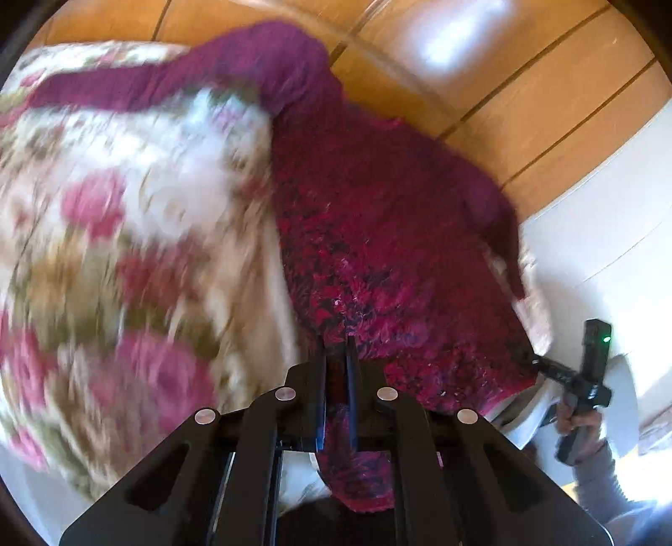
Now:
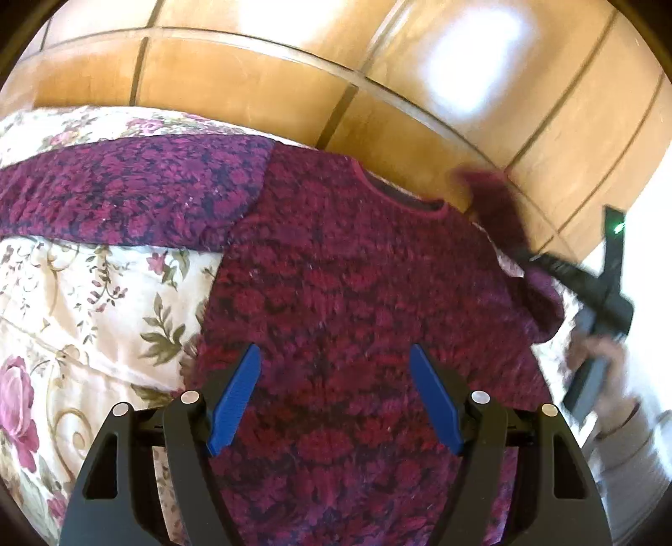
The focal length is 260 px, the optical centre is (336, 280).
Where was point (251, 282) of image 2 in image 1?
moved
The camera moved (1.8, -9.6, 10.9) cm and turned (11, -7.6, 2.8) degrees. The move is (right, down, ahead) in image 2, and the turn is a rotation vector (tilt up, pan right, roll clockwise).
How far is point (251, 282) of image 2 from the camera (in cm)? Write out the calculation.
Same point in image 1: it moved, so can't triangulate
Estimated depth ≈ 16.2 cm
